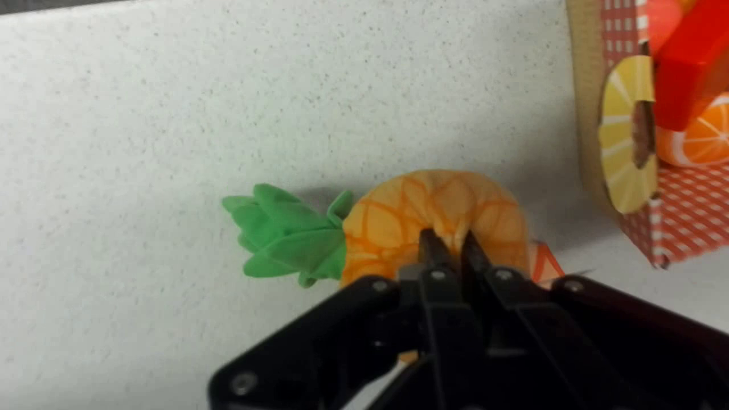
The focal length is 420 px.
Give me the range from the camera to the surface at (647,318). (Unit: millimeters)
105 millimeters
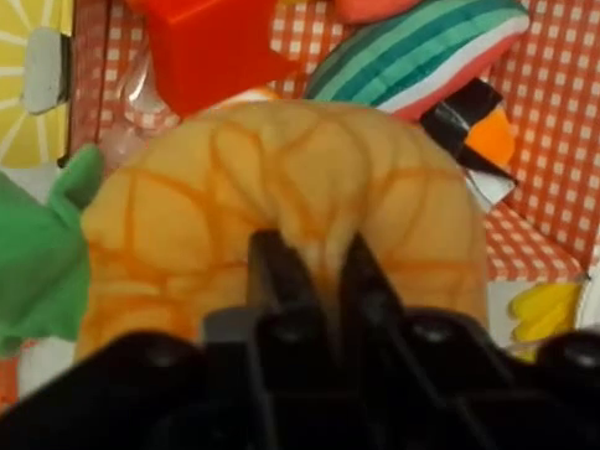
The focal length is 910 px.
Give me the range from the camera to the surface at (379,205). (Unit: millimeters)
172 millimeters
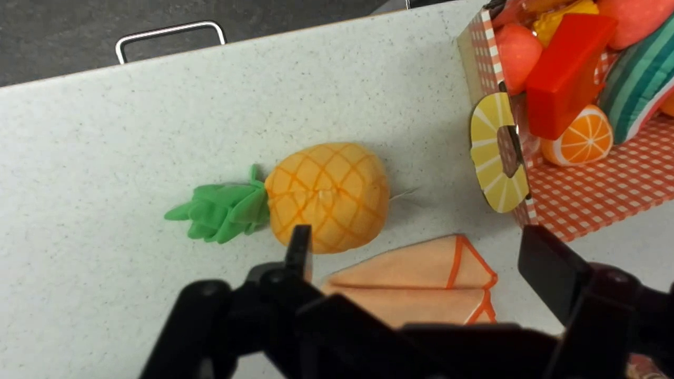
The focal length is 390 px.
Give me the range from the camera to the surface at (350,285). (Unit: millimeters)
362 millimeters
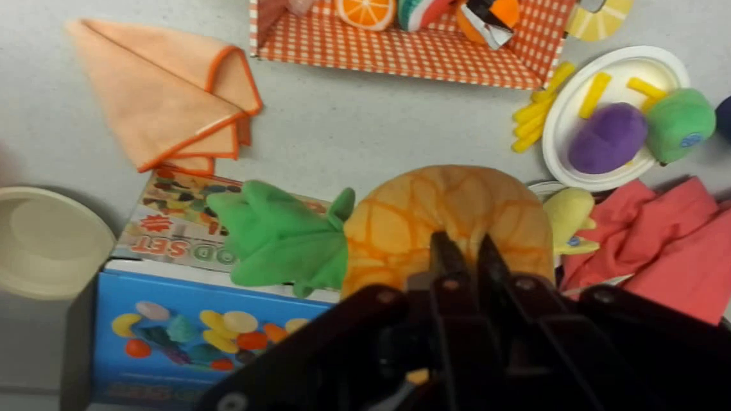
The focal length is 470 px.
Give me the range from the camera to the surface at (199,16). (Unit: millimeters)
443 millimeters
